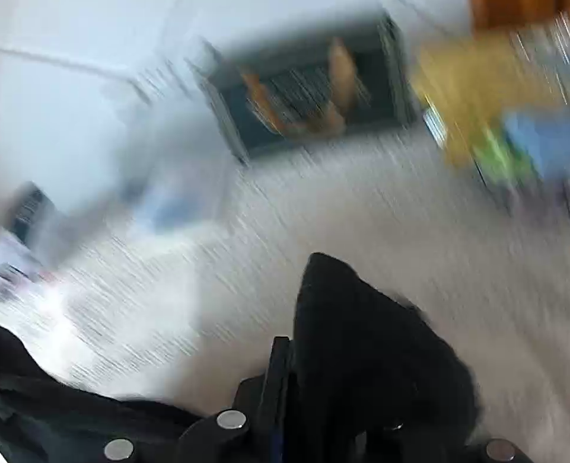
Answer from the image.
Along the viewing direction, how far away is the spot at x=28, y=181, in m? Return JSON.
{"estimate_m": 0.798}

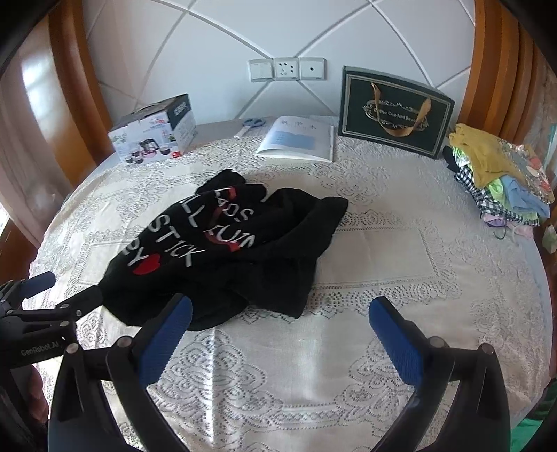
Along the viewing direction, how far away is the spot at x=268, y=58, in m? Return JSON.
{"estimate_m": 0.534}

